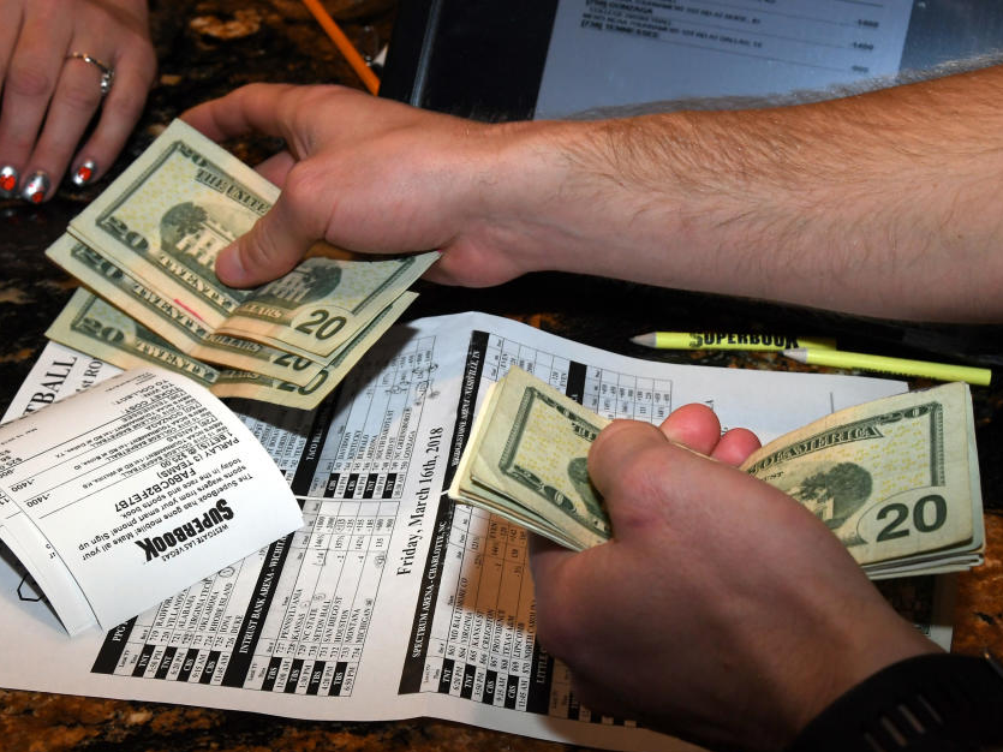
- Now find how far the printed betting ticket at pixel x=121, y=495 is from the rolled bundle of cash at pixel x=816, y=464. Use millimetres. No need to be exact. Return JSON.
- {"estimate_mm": 198}
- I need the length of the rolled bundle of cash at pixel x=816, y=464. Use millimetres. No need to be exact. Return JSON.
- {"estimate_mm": 141}
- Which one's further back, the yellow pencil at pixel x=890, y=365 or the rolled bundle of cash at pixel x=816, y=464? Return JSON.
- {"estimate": "yellow pencil"}
